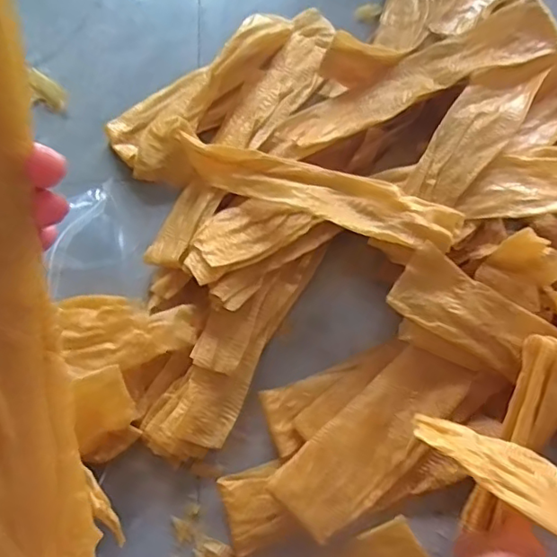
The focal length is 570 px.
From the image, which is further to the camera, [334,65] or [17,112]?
[334,65]

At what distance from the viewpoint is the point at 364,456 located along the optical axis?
1.947 feet

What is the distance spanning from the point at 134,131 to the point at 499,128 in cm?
45.7

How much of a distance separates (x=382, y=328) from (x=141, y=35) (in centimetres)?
54.6

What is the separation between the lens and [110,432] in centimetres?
60.2

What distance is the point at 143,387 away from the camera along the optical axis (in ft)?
2.08

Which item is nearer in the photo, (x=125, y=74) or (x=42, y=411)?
(x=42, y=411)

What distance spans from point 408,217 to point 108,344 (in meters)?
0.35

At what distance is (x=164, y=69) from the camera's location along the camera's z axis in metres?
0.82

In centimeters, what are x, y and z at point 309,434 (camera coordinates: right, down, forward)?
(3.4, 17.0, 61.1)

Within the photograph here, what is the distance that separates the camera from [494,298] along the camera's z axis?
599mm

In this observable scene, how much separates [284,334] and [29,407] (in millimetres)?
445

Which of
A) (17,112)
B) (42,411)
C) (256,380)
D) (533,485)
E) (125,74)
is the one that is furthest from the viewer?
(125,74)

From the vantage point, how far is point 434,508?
23.64 inches

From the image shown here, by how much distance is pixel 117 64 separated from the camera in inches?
32.40

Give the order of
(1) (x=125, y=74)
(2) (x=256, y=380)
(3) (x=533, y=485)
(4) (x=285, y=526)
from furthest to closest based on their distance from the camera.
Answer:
1. (1) (x=125, y=74)
2. (2) (x=256, y=380)
3. (4) (x=285, y=526)
4. (3) (x=533, y=485)

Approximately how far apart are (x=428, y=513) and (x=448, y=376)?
149 mm

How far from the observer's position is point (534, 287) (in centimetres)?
61.3

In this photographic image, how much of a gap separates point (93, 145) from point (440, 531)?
0.64 m

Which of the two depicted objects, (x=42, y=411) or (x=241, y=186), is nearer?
(x=42, y=411)

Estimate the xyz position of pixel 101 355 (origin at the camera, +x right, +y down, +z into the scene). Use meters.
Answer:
(-0.194, 0.084, 0.617)

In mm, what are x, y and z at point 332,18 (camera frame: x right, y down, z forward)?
(78, -374, 835)

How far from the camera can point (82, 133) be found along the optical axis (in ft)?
2.63
